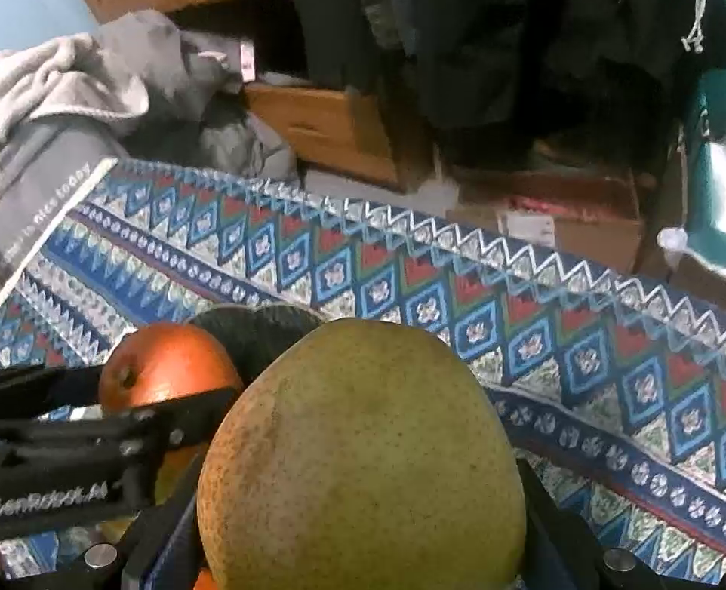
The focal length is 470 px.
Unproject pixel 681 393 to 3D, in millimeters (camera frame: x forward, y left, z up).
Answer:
(205, -173, -48)

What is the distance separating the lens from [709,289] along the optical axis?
31.7cm

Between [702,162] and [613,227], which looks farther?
[613,227]

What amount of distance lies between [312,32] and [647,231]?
1.581 feet

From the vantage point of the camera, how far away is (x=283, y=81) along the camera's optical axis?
2.756 ft

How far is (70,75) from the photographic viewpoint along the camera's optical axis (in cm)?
45.3

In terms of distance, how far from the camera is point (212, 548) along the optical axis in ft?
0.248

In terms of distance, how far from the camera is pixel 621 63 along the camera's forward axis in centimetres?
38.0

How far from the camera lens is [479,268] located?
288 mm

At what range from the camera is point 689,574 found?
0.161 meters

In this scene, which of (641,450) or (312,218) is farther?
(312,218)

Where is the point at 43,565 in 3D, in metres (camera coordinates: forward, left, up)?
(0.243, 0.241, -0.194)

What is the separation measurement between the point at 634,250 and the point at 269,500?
58.5 cm

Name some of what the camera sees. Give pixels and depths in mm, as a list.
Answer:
- green-yellow pear (361, 523): 66 mm

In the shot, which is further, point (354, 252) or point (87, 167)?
point (87, 167)

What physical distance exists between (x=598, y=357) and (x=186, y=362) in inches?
7.96

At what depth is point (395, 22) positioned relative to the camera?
44.2cm

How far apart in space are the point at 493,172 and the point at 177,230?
48.7 centimetres
